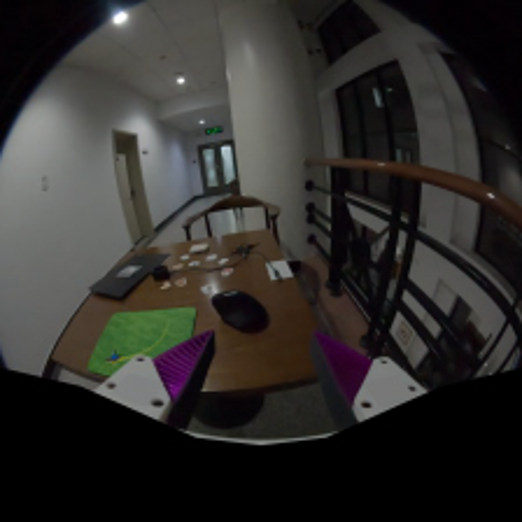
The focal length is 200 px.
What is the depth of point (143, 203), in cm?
331.6
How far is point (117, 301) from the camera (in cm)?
49.1
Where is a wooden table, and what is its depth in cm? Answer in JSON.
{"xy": [262, 350], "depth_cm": 33.2}
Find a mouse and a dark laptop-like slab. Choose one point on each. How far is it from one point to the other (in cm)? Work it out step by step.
Mouse: at (241, 308), depth: about 37.9 cm
Dark laptop-like slab: at (117, 280), depth: about 58.0 cm
Gap across the image: about 46.4 cm
Depth gap = 58.0 - 37.9 = 20.1 cm
Straight-line distance = sqrt(gap across the image^2 + depth gap^2) = sqrt(46.4^2 + 20.1^2) = 50.6 cm
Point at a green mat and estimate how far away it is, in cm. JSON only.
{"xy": [140, 341], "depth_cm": 35.2}
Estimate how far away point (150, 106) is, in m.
2.858
